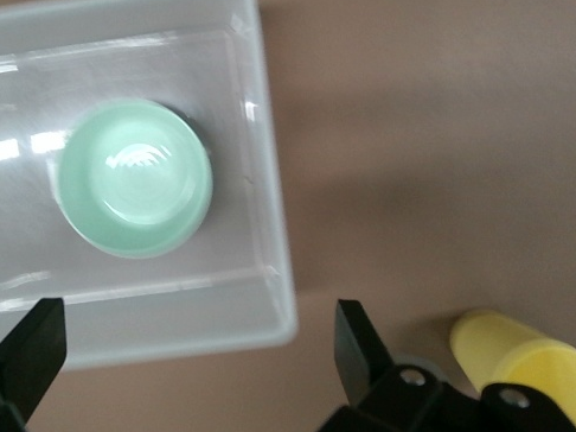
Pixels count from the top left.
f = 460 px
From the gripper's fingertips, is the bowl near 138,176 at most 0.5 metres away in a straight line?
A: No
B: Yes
B
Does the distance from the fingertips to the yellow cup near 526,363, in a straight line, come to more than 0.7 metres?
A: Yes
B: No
B
